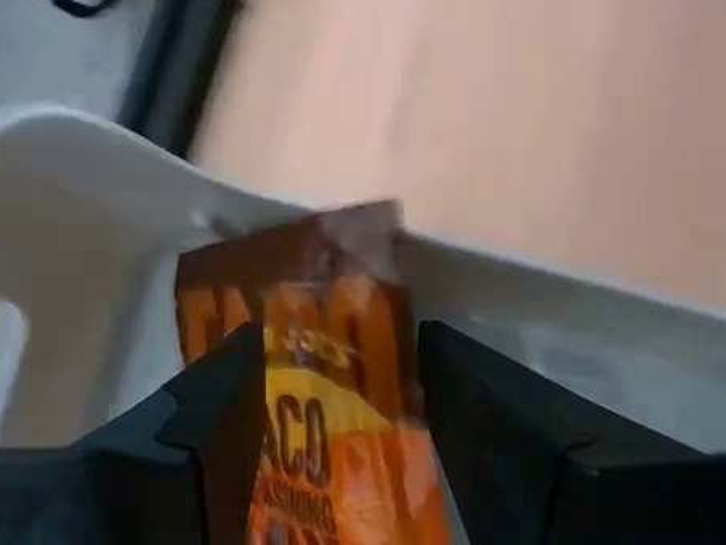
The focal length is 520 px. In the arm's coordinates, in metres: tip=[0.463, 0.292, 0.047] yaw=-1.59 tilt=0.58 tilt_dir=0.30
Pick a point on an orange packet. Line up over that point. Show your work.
Orange packet: at (329, 401)
Spot straight below the gripper: (340, 352)
Offset right in the image ≈ -0.002 m
Offset up in the image ≈ -0.010 m
Image right, in the arm's axes = (cos(yaw), sin(yaw)) = (cos(-1.59), sin(-1.59)) = (-0.019, -1.000)
Image up, in the arm's axes = (-sin(yaw), cos(yaw)) = (1.000, -0.019)
Move = offset right · image right + offset up · image up = -0.002 · (-0.019, -1.000) + (-0.010) · (1.000, -0.019) = (-0.010, 0.002) m
Target = tip + move = (0.463, 0.292) + (-0.010, 0.002) = (0.453, 0.294) m
Length of the move = √((-0.010)² + 0.002²) = 0.010 m
Lined up before the move (within 0.02 m)? 0.010 < 0.02, so yes
